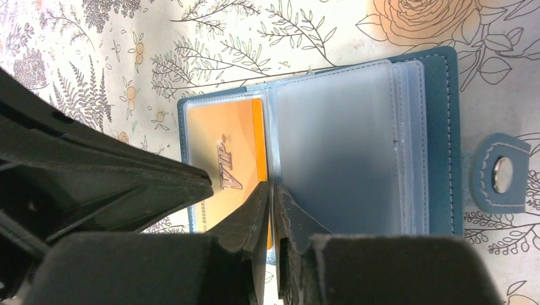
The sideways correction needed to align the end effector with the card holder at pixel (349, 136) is 1.4 in to the right.
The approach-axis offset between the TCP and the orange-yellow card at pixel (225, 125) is 1.5 in.
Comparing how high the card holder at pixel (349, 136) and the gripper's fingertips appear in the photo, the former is higher.
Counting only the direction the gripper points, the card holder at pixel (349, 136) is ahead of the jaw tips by 0.2 in.
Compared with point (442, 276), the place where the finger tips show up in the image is higher.
